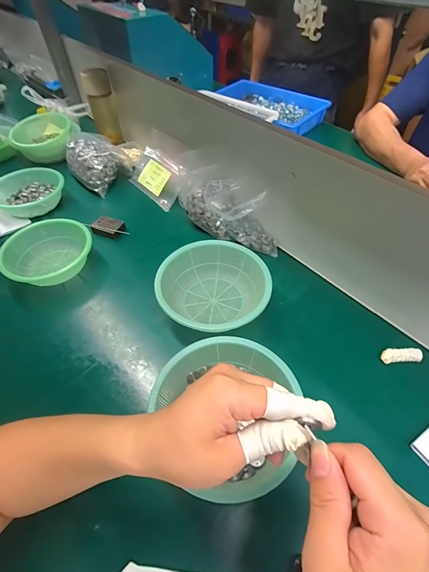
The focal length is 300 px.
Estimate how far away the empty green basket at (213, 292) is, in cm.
51.1
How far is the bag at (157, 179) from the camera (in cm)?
73.8
